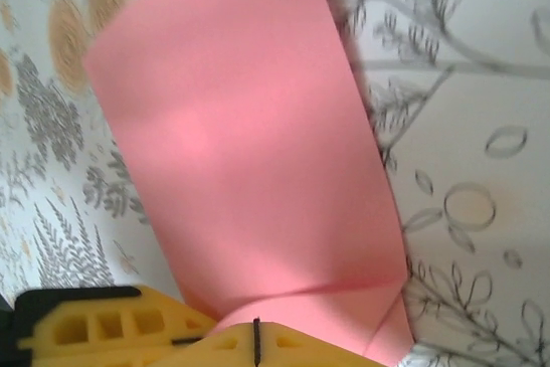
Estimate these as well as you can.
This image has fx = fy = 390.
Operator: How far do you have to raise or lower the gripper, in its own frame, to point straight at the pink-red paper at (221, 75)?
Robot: up by 55 millimeters
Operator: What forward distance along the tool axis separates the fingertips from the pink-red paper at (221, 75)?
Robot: about 42 millimeters
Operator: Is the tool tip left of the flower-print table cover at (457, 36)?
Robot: yes
